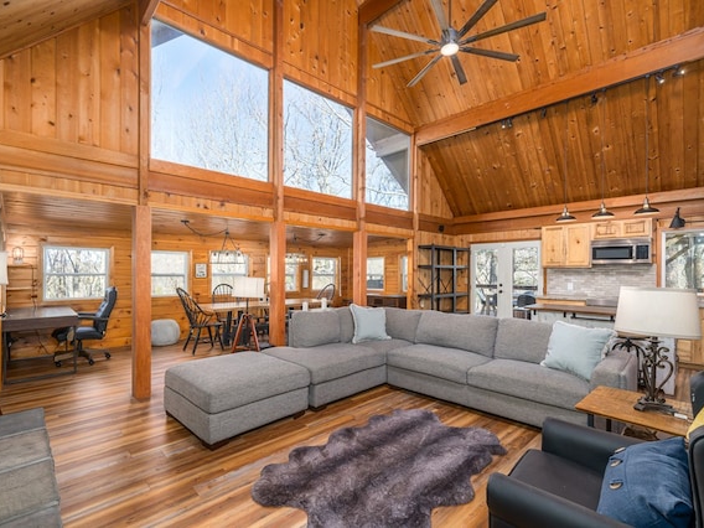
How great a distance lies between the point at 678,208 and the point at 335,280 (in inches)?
303

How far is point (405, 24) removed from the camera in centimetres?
632

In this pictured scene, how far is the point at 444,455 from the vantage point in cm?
267

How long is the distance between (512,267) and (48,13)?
27.0ft

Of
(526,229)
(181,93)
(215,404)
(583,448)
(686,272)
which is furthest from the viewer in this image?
(526,229)

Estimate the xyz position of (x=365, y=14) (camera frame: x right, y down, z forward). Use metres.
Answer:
(0.23, -4.51, 6.32)

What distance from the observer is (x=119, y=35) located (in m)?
3.80

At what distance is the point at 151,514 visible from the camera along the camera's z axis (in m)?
2.03

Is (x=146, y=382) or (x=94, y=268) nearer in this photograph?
(x=146, y=382)

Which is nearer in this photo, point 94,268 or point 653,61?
point 653,61

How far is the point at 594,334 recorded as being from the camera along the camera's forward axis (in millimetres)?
3151

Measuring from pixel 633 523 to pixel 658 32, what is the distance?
240 inches

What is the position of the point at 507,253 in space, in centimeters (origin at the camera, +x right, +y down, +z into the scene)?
(354, -24, 801)

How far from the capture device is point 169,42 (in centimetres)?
424

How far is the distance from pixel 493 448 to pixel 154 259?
22.8 feet

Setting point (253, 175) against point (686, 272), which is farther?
point (686, 272)

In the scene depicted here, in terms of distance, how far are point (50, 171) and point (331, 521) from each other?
13.0ft

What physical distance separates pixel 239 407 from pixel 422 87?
6545mm

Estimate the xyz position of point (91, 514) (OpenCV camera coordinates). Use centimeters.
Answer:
(-153, 147, 203)

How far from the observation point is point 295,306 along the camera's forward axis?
23.2 feet

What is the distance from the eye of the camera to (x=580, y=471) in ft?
5.51

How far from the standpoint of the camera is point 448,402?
12.6 ft

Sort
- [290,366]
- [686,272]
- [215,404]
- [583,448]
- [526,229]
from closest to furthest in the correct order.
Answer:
[583,448] < [215,404] < [290,366] < [686,272] < [526,229]
